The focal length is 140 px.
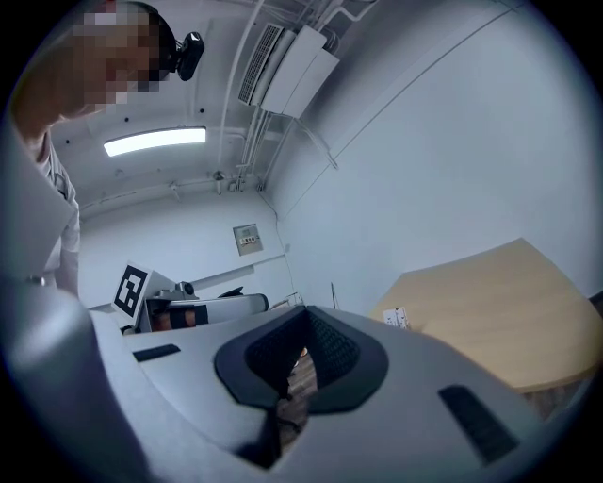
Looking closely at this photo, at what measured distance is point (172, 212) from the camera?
1964mm

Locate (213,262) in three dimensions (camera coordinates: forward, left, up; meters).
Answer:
(2.135, 1.520, -0.382)

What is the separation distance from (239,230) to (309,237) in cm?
132.1

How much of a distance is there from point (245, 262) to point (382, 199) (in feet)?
7.40

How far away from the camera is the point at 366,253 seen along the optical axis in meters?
1.41

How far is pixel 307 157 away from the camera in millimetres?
1739

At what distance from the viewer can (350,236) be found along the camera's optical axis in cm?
153.2

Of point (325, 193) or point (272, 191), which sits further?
point (272, 191)

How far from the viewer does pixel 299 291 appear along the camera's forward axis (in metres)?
2.75

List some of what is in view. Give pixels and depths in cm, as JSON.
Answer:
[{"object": "holder", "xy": [396, 320], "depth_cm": 45.6}]

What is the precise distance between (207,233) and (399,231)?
2.73 m

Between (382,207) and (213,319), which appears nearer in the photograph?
(213,319)

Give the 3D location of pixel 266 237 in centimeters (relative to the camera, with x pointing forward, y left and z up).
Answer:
(268.9, 73.3, 5.1)

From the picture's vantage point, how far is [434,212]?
2.686 feet

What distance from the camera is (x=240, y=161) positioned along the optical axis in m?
2.25

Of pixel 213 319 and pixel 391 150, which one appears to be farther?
pixel 391 150

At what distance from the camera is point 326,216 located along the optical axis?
1746mm

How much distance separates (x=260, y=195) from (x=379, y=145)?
243.4 centimetres
